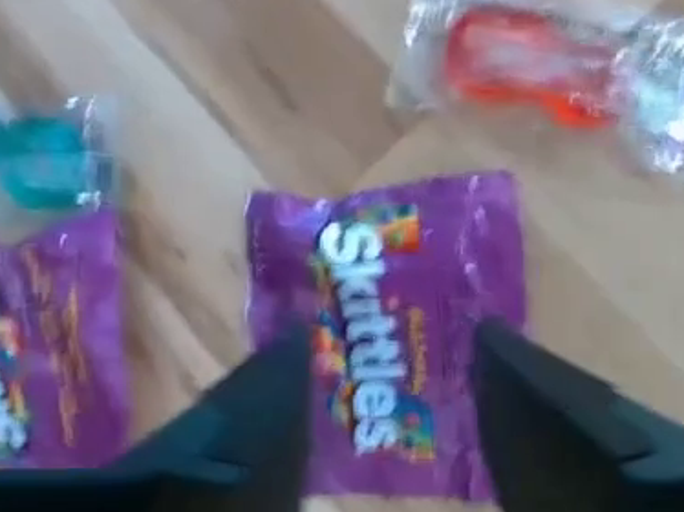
(1) Euclidean distance, fingertips → the magenta packet at (390, 262)?
A: 2.1 cm
B: 4.3 cm
Solution: B
